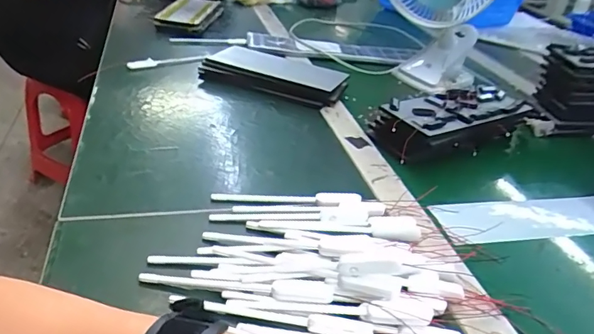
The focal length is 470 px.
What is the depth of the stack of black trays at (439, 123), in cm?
60.4
